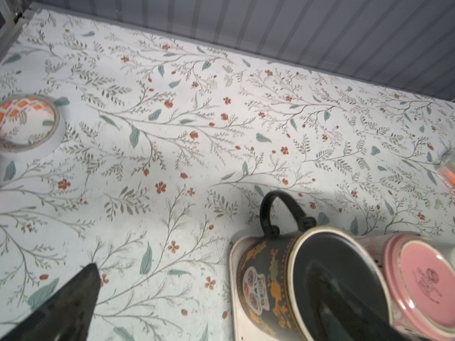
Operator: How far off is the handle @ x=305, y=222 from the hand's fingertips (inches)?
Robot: 6.3in from the fingertips.
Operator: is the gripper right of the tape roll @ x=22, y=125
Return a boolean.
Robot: true
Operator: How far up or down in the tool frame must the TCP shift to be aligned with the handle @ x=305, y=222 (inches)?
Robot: It's 2.5in down.
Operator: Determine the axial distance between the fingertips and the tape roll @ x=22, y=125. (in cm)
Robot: That'd be 23.1cm.
